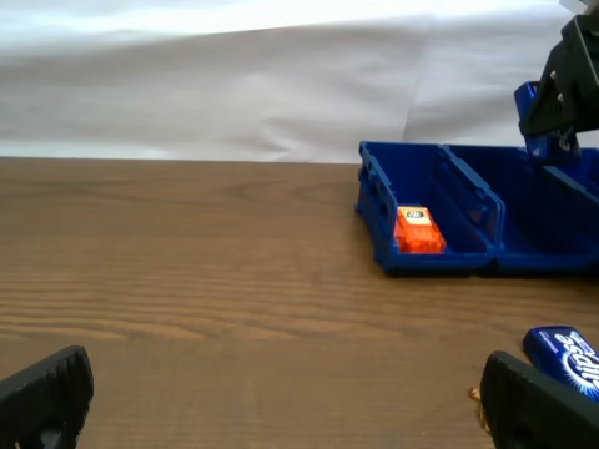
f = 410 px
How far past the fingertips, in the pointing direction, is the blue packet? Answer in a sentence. The forward offset of the blue packet from the gripper's fingertips along the tool axis is 155 mm.
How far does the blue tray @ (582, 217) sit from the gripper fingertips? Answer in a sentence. Measured from the fingertips, the blue tray @ (582, 217) is 413 mm away.
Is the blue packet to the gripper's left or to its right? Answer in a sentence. To reach the blue packet, the hand has to go right.
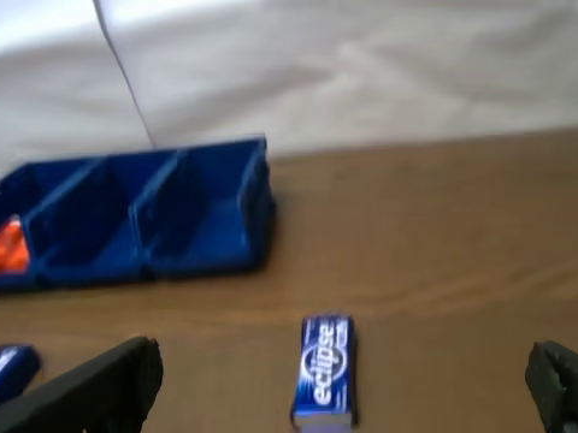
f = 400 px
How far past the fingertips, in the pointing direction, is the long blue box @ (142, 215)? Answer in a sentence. The forward offset of the long blue box @ (142, 215) from the gripper's fingertips along the tool axis is 230 mm.
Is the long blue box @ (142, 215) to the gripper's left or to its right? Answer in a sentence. To reach the long blue box @ (142, 215), the hand has to go left.
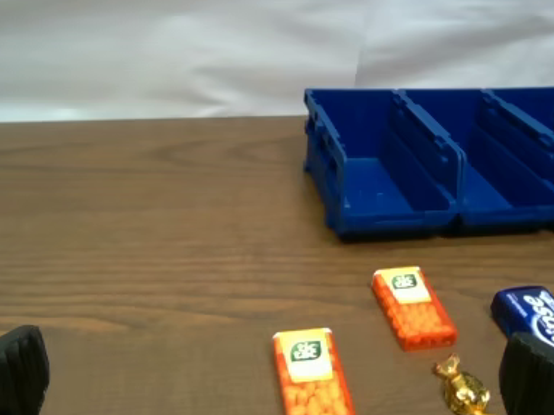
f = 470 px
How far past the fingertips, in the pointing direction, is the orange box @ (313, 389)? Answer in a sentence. The forward offset of the orange box @ (313, 389) from the gripper's fingertips along the tool axis is 121 mm.
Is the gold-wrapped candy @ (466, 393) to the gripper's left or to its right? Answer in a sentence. To reach the gold-wrapped candy @ (466, 393), the hand has to go right.
